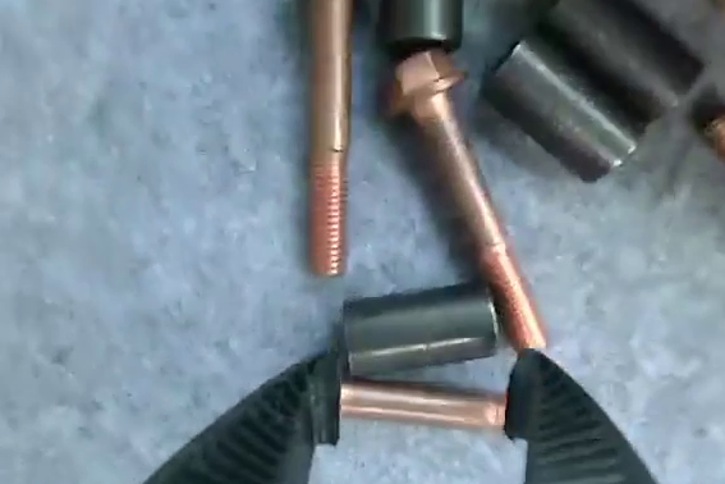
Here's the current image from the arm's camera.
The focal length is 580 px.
The estimated width of the sleeve seen at <418, 328> is 1.7 cm.
The estimate for the length of the sleeve seen at <418, 328> is 3.5 cm.
The vector from the bolt seen at <422, 405> to the sleeve seen at <418, 328> has a length of 2.0 cm.
